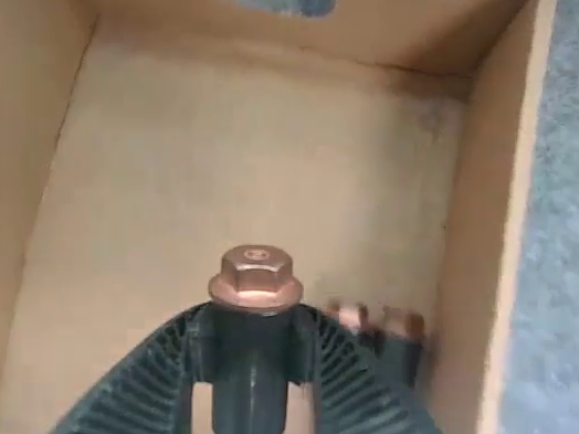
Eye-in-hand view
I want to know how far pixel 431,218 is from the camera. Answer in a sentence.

The camera sees pixel 431,218 at a depth of 8.2 in.

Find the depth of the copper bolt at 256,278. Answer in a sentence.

Along the camera's viewing axis, the copper bolt at 256,278 is 4.3 in out.

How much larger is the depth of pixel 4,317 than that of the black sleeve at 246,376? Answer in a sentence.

Pixel 4,317 sits deeper in the scene than the black sleeve at 246,376, by 3.9 in.

